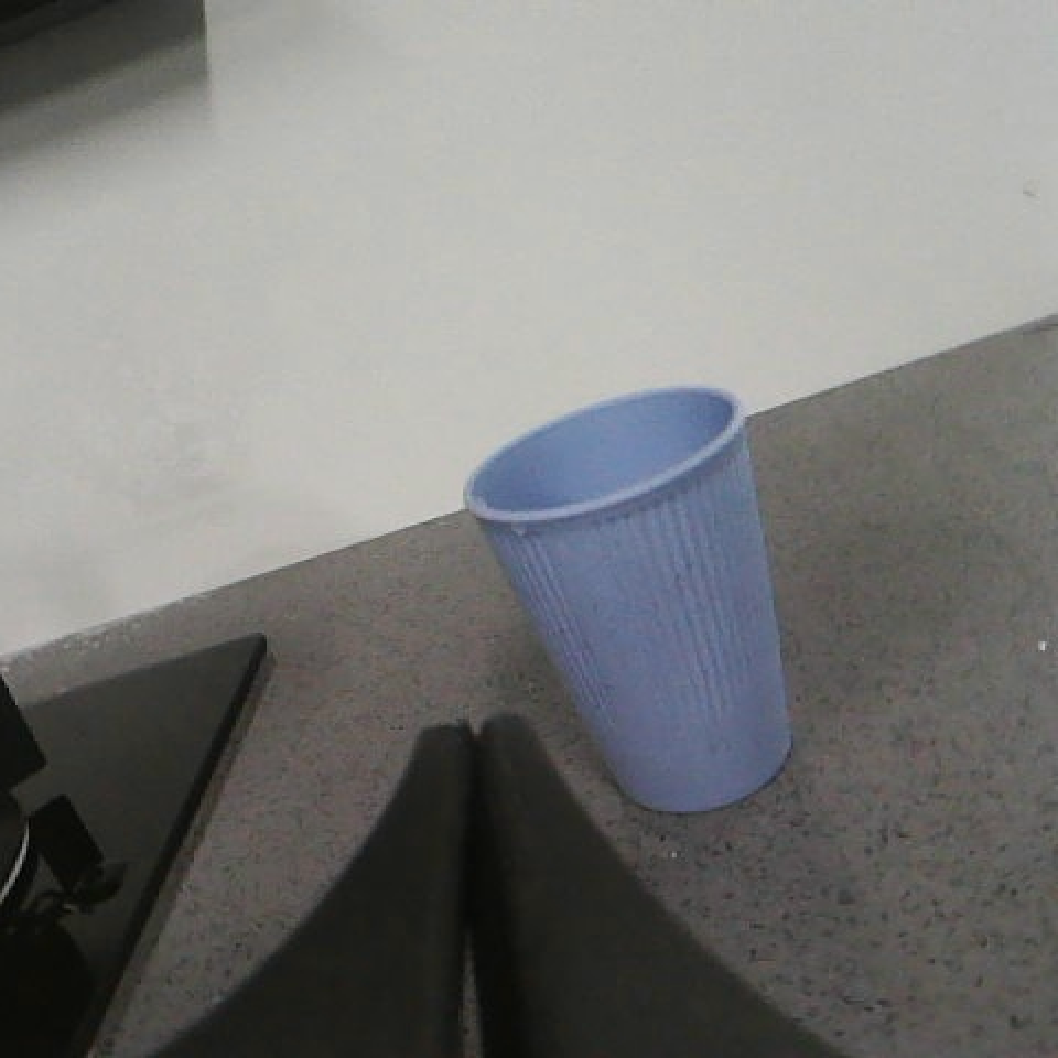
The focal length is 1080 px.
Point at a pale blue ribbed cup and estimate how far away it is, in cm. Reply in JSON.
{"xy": [642, 598], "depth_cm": 28.1}
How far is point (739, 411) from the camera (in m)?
0.293
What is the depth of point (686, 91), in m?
0.535
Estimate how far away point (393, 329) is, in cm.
57.7
